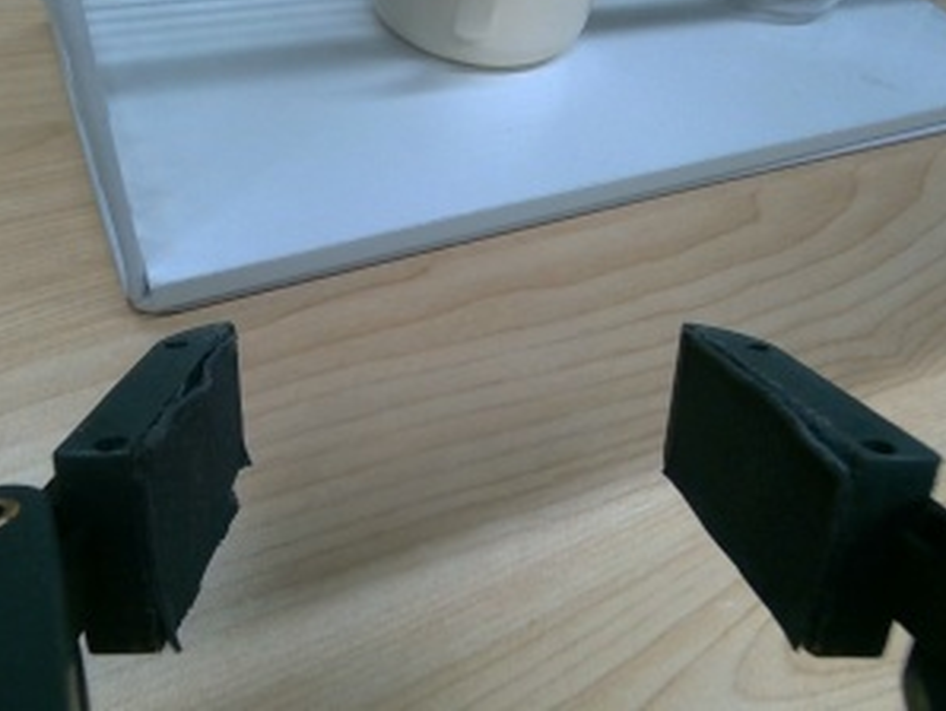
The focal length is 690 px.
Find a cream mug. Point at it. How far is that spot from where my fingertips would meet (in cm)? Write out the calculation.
Where the fingertips would meet: pixel (446, 376), depth ≈ 11.4 cm
Cream mug: pixel (487, 4), depth ≈ 22.7 cm
Ahead = object depth - fingertip depth = 22.7 - 11.4 = 11.3 cm
Right of the fingertips ≈ 2.3 cm
Down from the fingertips ≈ -11.5 cm
Total distance = √(ahead² + right² + down²) = √(11.3² + 2.3² + (-11.5)²) = 16.3 cm
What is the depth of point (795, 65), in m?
0.280
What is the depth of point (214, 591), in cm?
14.6
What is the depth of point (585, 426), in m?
0.182
